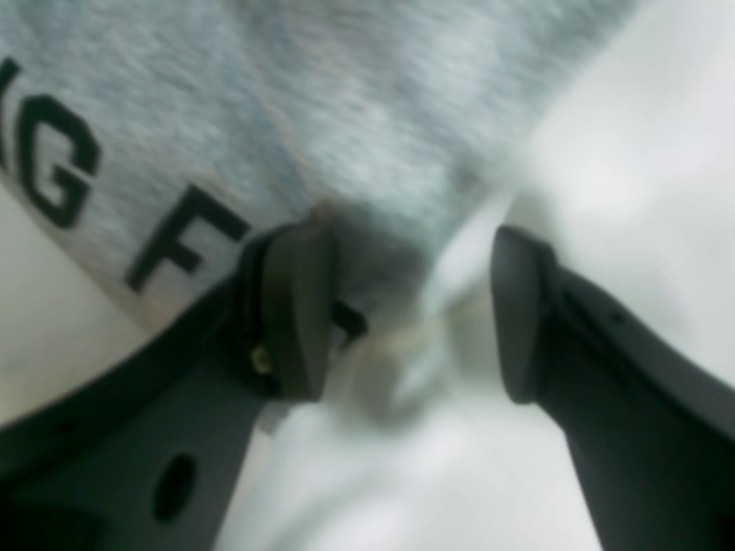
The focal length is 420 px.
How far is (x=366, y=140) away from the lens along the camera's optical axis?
0.12 m

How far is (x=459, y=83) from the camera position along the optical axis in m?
0.11

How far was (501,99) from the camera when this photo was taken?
0.11 m

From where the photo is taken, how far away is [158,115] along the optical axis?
13.4 cm

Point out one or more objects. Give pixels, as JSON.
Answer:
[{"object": "lettered T-shirt", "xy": [302, 100]}]

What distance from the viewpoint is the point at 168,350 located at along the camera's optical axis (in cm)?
7.2

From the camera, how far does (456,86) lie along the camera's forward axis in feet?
0.37

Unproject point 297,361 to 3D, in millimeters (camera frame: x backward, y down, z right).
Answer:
(-87, 17, -14)

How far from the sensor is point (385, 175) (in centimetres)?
11.9

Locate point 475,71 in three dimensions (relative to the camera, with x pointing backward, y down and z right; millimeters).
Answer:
(-110, -55, 29)

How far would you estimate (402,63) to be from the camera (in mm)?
114

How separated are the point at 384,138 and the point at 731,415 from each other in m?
0.10

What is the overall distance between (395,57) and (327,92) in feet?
0.07

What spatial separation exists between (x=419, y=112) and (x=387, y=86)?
0.036 ft

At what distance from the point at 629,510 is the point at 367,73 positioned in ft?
0.38
